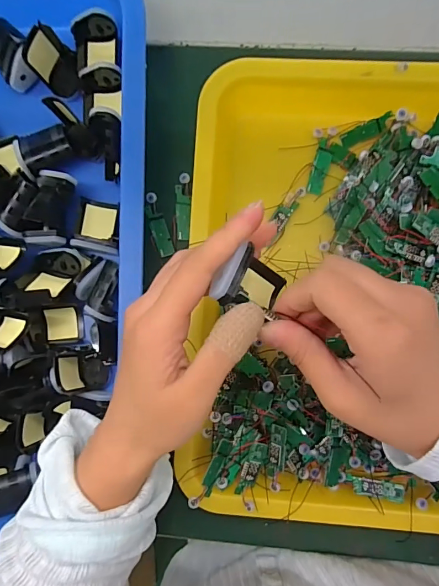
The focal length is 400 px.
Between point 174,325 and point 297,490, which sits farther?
point 297,490

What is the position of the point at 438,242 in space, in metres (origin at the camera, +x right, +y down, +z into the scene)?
(0.157, -0.034, 0.273)

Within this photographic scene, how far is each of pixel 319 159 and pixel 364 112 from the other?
0.047 metres

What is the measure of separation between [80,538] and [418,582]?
8.71 inches

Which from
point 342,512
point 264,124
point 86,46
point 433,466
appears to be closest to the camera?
point 433,466

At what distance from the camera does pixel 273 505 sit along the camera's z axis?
0.263 metres

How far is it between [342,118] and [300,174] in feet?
0.170

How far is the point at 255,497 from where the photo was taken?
269 millimetres

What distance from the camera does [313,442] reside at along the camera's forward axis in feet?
0.879

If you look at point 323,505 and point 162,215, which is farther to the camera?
point 162,215

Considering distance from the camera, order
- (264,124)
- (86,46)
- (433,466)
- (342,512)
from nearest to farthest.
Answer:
(433,466) < (342,512) < (264,124) < (86,46)

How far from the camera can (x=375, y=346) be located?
154 mm

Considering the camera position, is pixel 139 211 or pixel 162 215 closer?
pixel 139 211

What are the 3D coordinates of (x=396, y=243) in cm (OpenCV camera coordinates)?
(13.0, -3.4, 28.0)

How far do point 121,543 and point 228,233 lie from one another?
0.584 feet

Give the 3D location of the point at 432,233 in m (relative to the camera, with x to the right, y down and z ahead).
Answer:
(0.154, -0.040, 0.275)

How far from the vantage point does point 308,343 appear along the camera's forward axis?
18.6 centimetres

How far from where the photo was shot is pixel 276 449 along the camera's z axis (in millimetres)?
263

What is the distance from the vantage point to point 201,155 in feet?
1.010

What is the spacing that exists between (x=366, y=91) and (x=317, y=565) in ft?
1.152

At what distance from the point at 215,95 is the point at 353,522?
32.6cm

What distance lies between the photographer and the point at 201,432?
288 mm

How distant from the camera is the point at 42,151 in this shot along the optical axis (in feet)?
1.090
